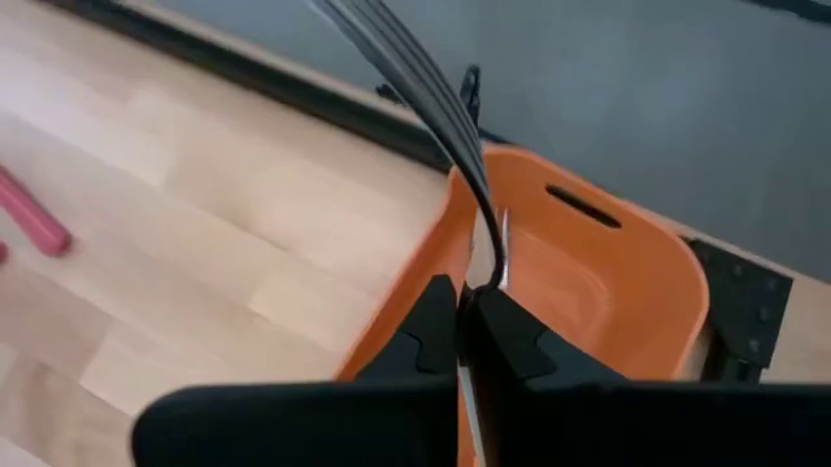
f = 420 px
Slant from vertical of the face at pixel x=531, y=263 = 84°
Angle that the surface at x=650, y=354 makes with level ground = 82°
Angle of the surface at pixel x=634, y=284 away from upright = 8°
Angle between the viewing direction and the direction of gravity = 15°
